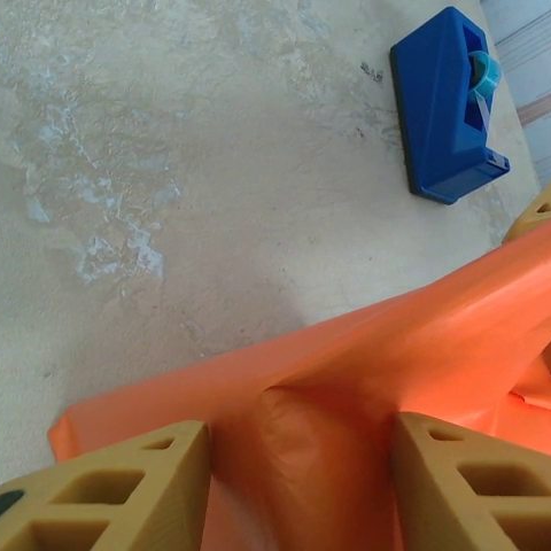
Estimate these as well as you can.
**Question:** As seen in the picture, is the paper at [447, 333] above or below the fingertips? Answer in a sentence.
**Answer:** The paper at [447, 333] appears above the fingertips in the picture.

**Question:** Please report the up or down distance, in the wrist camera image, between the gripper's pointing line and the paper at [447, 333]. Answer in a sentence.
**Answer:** Moving 2.8 centimeters up aligns it.

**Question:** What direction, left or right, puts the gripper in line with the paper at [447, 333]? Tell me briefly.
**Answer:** Right, no doubt.

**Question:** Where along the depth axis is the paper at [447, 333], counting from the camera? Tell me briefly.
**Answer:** 7.9 centimeters.

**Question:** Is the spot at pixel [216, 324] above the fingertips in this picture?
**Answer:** Yes.

